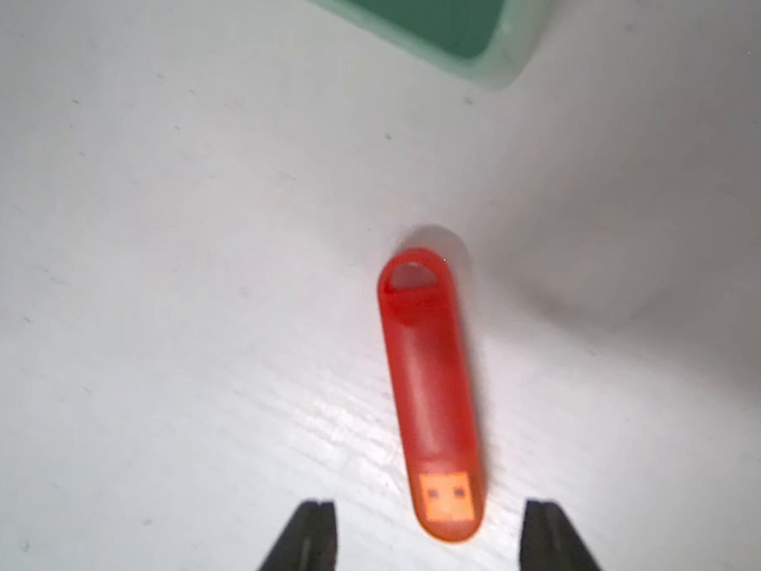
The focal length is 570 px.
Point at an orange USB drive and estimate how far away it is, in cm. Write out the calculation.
Position in the image: (414, 283)
Edges: (410, 250), (455, 542)
Apparent size = sqrt((455 - 410)^2 + (542 - 250)^2) = 295 px
True size: about 6.3 cm
Distance from the camera = focal length * true size / apparent size = 570 * 6.3 / 295 = 12.2 cm
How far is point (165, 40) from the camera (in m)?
0.135
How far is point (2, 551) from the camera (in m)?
0.171
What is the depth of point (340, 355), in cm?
13.6
